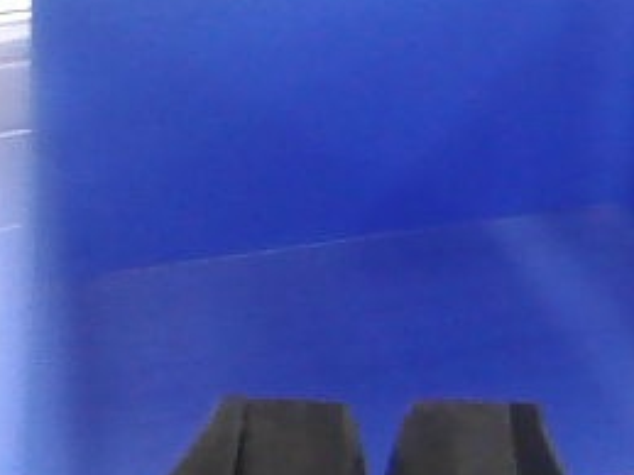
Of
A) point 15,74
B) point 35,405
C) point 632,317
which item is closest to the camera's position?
point 35,405

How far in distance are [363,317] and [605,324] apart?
0.361 feet

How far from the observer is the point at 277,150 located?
23.59 inches

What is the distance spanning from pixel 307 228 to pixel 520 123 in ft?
0.404

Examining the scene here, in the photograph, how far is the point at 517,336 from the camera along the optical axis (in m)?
0.539

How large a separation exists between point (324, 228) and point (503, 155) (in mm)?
101

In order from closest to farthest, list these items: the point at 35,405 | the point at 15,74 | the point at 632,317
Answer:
the point at 35,405, the point at 15,74, the point at 632,317

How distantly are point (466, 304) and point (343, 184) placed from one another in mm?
95

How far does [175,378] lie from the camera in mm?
520

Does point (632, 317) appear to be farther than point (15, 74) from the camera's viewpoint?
Yes

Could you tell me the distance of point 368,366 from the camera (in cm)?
52.4

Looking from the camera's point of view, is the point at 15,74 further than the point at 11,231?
Yes

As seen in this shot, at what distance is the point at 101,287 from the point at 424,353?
168 mm

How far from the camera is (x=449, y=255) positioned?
0.614 metres

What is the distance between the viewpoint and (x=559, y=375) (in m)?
0.509

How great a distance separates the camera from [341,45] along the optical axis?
58.4 cm

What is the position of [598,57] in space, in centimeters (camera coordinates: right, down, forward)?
(14.3, -9.1, 60.8)

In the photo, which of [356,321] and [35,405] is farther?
[356,321]

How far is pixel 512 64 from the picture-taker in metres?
0.608

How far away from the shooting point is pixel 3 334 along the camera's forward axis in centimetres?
26.4

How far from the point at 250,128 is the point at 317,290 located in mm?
86

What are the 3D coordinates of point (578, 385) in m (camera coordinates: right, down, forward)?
(0.109, 0.062, 0.502)

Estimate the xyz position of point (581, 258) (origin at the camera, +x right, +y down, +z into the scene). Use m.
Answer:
(0.132, 0.010, 0.601)
